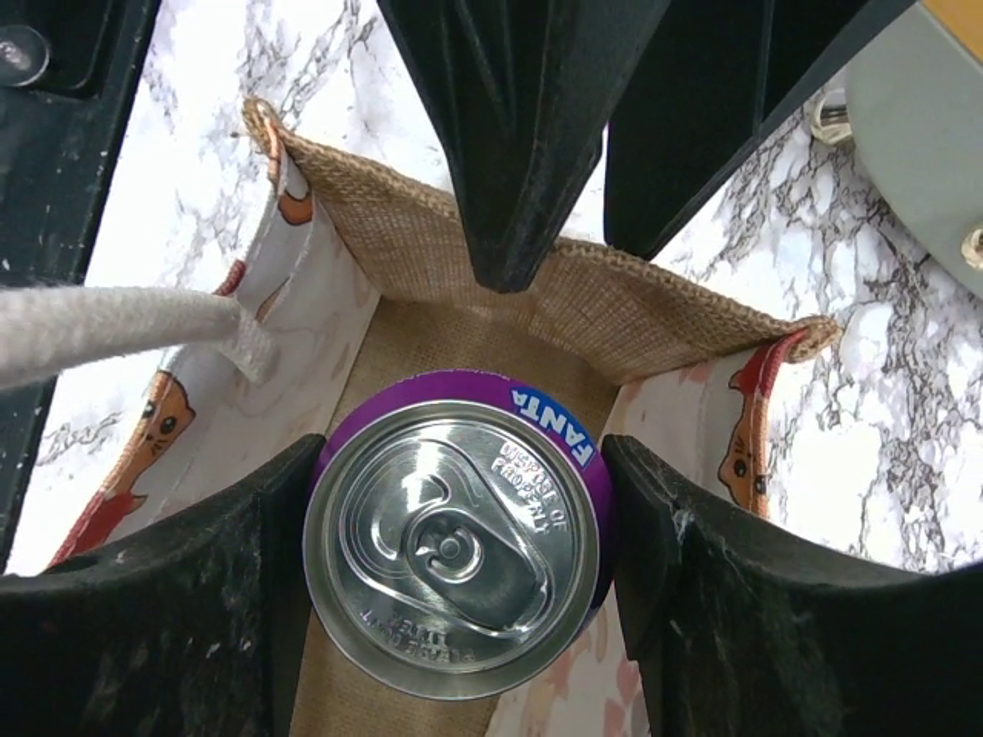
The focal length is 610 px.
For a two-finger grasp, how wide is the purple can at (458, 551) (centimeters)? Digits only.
5.5
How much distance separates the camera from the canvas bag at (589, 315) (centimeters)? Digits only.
18.9
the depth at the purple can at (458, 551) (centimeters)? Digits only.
10.8
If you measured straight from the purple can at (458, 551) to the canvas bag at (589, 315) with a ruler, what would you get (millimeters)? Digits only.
101
